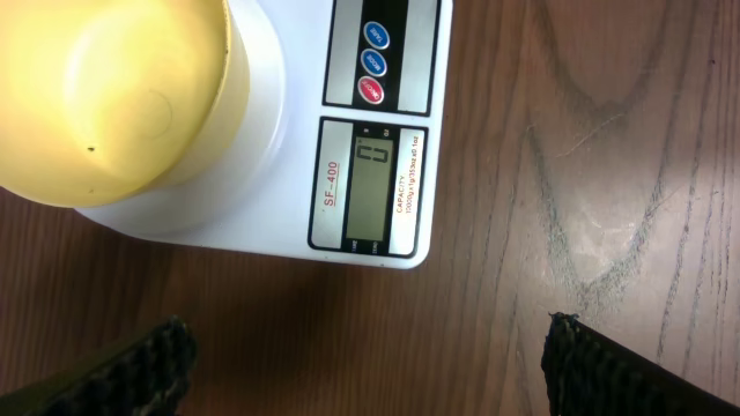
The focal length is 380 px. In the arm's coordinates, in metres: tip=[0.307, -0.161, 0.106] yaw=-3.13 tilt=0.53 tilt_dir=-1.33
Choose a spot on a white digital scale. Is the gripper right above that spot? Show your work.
White digital scale: at (315, 192)
Where the gripper would land: (396, 281)
Gap right in the picture: about -0.040 m
Gap up in the picture: about 0.047 m
Picture right, in the arm's axes = (cos(yaw), sin(yaw)) = (cos(-3.13), sin(-3.13)) = (-1.000, -0.012)
Picture up, in the arm's axes = (-sin(yaw), cos(yaw)) = (0.012, -1.000)
Move = gap right * picture right + gap up * picture up = -0.040 * (-1.000, -0.012) + 0.047 * (0.012, -1.000) = (0.041, -0.047) m
Goal = tip + move = (0.307, -0.161) + (0.041, -0.047) = (0.348, -0.208) m
Length of the move = sqrt(0.041^2 + (-0.047)^2) = 0.062 m
Lined up (within 0.02 m)? 0.062 >= 0.02, so no
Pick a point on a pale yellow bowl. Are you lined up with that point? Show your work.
Pale yellow bowl: at (124, 69)
Where the gripper would land: (396, 281)
Gap right in the picture: about -0.133 m
Gap up in the picture: about 0.106 m
Picture right, in the arm's axes = (cos(yaw), sin(yaw)) = (cos(-3.13), sin(-3.13)) = (-1.000, -0.012)
Picture up, in the arm's axes = (-sin(yaw), cos(yaw)) = (0.012, -1.000)
Move = gap right * picture right + gap up * picture up = -0.133 * (-1.000, -0.012) + 0.106 * (0.012, -1.000) = (0.134, -0.104) m
Goal = tip + move = (0.307, -0.161) + (0.134, -0.104) = (0.441, -0.265) m
Length of the move = sqrt(0.134^2 + (-0.104)^2) = 0.170 m
Lined up (within 0.02 m)? 0.170 >= 0.02, so no
